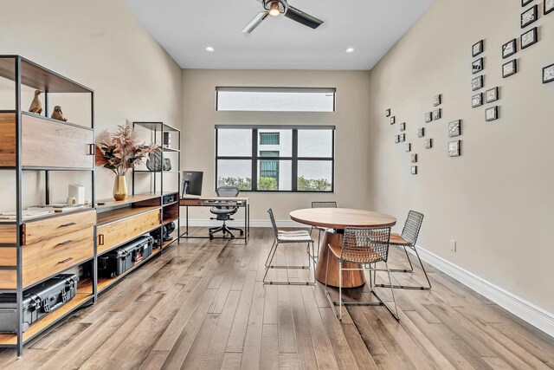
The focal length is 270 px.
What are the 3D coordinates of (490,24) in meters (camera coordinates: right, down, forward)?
(2.14, -1.61, 2.74)

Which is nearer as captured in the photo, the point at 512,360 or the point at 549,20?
the point at 512,360

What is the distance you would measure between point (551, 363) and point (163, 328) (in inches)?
105

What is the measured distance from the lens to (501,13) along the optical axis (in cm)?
260

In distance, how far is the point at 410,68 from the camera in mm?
4316

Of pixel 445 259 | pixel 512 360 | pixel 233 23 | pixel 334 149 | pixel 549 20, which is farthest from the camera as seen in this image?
pixel 334 149

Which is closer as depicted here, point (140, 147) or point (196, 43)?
point (140, 147)

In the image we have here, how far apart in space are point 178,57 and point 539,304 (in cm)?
626

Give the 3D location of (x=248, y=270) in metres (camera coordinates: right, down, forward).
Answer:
(-0.35, 1.08, 3.44)

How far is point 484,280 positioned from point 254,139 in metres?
4.70

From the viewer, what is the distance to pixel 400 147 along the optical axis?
4672mm

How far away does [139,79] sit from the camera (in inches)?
167

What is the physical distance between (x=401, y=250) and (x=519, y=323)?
218 cm

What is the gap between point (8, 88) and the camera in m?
2.16

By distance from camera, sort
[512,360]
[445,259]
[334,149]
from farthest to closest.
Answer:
[334,149] → [445,259] → [512,360]

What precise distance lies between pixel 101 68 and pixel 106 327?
9.60 feet

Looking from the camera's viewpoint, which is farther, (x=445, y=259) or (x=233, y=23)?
(x=233, y=23)

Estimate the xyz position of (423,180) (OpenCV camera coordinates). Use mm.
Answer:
(2099, -62, 3914)

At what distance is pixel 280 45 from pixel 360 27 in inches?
53.9

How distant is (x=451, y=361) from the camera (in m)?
1.78

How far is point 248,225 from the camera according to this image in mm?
5551

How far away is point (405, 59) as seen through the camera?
4480mm

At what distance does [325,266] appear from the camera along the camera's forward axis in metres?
3.09
